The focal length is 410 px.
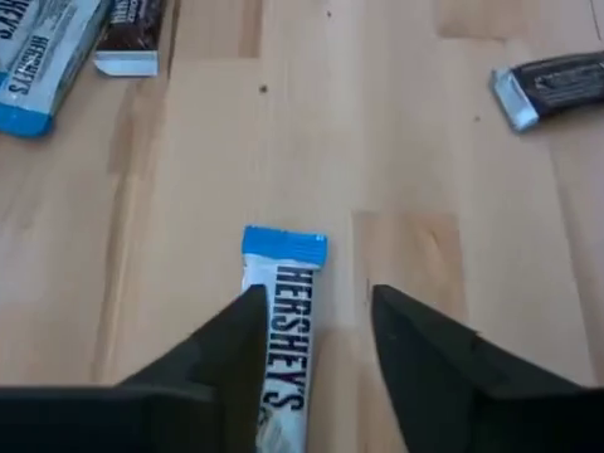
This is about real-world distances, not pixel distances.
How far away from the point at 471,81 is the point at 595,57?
54 millimetres

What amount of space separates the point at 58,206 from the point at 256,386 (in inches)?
5.43

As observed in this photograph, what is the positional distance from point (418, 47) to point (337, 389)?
6.39 inches

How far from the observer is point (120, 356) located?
0.502 feet

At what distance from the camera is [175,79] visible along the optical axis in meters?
0.20

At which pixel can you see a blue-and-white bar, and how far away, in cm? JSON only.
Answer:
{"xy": [286, 339], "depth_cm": 14.7}

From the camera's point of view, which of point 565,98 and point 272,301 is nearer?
point 272,301

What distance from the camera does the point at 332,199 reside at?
17.5 centimetres

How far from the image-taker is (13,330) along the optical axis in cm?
15.6

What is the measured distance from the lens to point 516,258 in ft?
0.55

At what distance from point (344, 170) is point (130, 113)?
0.341 ft

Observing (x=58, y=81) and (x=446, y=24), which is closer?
(x=58, y=81)

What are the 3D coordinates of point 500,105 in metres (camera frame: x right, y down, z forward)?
(0.091, -0.056, 0.191)

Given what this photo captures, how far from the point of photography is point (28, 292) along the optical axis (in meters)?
0.16

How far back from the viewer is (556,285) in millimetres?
163

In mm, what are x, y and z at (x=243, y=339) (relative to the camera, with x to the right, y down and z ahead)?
(-11, 20, 73)

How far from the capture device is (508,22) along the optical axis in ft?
0.68

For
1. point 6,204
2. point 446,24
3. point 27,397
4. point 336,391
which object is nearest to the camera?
point 27,397
